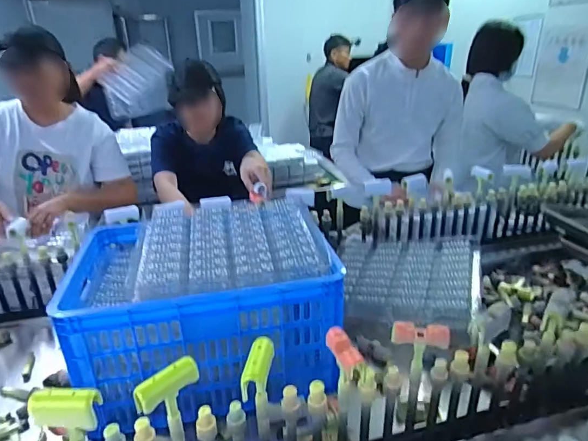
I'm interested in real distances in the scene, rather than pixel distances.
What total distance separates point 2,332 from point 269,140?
1371 mm

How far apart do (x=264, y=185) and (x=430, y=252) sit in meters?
0.462

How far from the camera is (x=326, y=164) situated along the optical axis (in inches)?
88.45

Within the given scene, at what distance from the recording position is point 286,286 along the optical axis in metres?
0.695

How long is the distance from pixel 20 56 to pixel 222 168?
2.447 feet

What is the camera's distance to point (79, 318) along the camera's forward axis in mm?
634

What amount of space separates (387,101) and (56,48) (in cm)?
111.2

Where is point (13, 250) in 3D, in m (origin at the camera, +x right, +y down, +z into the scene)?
(-0.699, 0.074, 1.007)

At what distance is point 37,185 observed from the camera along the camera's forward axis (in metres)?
1.301

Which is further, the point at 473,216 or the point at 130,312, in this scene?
the point at 473,216

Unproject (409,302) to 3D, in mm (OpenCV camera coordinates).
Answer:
(248, 177, 887)

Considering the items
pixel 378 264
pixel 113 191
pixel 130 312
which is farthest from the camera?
pixel 113 191

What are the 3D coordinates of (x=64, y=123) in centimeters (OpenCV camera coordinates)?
(-77.5, -32.8, 136.6)

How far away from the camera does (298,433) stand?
616mm

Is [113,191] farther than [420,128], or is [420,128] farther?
[420,128]

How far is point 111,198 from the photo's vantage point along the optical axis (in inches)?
52.85

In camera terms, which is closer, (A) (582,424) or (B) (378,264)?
(A) (582,424)

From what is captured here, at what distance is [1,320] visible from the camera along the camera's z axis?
1036mm

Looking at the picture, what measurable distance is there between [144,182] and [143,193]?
2.14 inches

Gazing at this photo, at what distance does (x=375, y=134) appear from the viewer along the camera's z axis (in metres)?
1.549

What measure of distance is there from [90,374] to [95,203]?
0.775 meters

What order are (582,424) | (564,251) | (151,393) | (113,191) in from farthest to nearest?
(113,191)
(564,251)
(582,424)
(151,393)

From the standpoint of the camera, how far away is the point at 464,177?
1.788 metres
